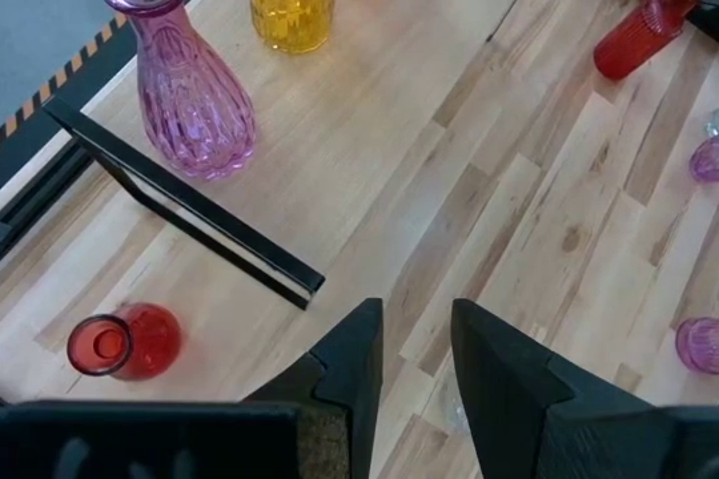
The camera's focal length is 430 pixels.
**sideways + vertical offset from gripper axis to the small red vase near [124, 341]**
0.200 meters to the left, 0.118 meters down

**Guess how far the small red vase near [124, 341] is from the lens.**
0.312 meters

